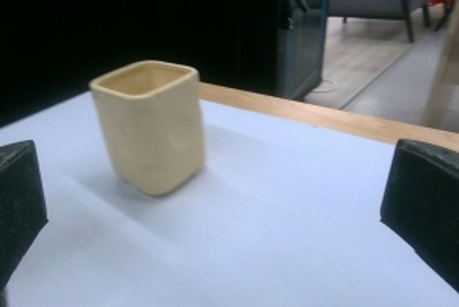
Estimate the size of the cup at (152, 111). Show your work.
Physical size: about 13.8 cm
Edges: (138, 61), (174, 189)
Size in pixels = sqrt((174 - 138)^2 + (189 - 61)^2) = 133 px
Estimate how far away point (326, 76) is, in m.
2.476
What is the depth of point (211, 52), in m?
1.460
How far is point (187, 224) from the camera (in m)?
0.309
